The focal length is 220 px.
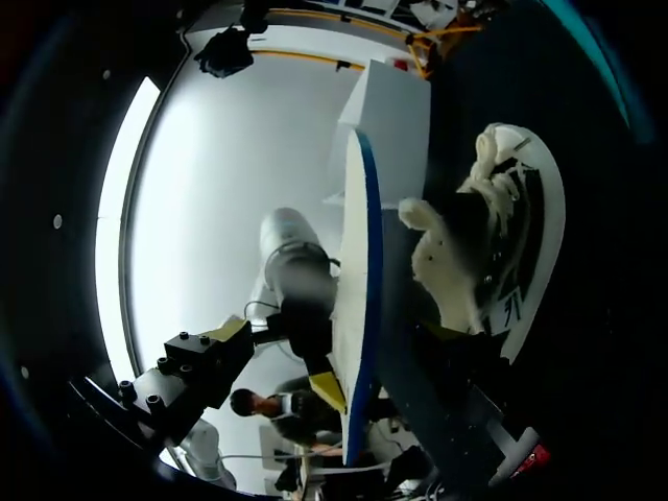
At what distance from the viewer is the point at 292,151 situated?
151.4 cm

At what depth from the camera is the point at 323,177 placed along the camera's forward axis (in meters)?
1.58

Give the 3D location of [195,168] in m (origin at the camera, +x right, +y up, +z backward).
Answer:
(-1.077, 0.612, -1.387)

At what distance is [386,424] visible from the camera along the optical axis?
140.0cm

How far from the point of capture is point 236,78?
53.04 inches

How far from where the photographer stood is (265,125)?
1.45 metres

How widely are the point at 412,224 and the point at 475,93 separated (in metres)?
0.27

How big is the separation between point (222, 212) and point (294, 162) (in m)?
0.65

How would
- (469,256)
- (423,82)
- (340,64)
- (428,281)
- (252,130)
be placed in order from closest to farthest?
(469,256), (428,281), (423,82), (340,64), (252,130)

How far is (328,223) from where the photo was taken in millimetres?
1623

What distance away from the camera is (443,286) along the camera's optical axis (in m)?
0.18

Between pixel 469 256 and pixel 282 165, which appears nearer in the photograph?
pixel 469 256

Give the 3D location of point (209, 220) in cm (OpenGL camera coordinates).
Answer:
(-93.8, 20.1, -145.5)

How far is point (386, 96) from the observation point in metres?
0.33

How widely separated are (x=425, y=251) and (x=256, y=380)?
6.230ft

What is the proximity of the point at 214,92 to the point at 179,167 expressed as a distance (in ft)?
2.37

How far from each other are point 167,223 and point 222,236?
0.53m

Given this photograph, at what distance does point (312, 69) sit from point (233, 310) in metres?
2.11

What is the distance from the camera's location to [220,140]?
4.591 ft

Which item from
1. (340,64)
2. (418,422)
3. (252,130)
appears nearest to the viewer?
(418,422)

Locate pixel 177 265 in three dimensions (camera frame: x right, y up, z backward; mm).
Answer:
(-1248, -143, -1435)

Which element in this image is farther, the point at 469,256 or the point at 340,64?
the point at 340,64

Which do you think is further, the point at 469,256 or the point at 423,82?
the point at 423,82
